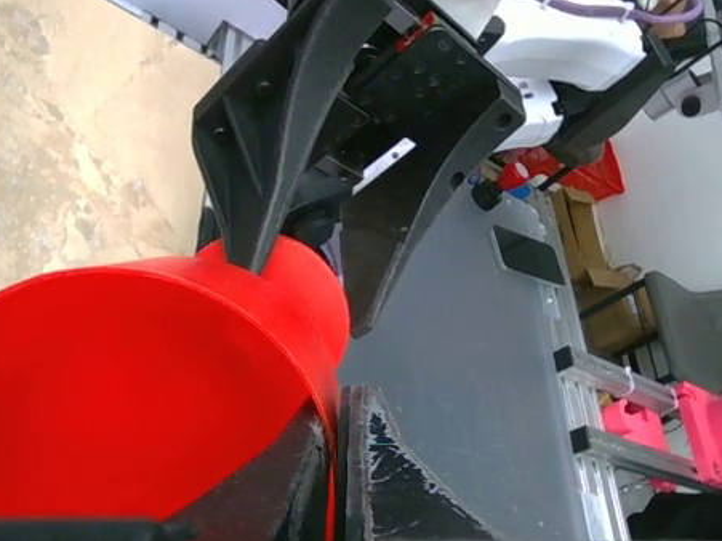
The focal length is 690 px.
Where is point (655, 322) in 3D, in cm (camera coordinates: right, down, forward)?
(98.2, 17.3, 224.9)

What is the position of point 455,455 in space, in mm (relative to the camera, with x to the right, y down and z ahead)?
(96, 188, 692)

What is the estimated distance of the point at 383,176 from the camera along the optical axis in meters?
0.314

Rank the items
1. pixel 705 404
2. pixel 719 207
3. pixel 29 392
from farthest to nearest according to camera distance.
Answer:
pixel 719 207 > pixel 705 404 > pixel 29 392

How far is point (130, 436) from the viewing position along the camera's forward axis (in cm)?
14.6

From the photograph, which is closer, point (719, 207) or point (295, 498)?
point (295, 498)

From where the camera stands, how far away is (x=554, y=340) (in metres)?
0.920

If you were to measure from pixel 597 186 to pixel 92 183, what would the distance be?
104.06 inches

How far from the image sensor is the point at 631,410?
94.9cm

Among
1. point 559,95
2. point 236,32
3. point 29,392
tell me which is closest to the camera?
point 29,392

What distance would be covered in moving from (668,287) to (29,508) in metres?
2.418

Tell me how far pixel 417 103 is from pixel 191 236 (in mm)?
376

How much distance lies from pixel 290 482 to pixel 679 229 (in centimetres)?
286.1

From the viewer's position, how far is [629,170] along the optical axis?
9.587 feet

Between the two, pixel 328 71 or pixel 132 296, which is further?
pixel 328 71

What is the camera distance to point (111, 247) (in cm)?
56.5

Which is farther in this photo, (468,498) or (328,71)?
(468,498)

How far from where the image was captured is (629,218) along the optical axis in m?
2.845

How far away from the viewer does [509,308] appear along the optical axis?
0.888 metres

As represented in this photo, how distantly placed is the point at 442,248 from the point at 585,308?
5.854ft

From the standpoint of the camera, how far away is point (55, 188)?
0.558 meters

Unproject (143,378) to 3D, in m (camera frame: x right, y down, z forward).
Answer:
(-0.046, 0.023, 0.147)
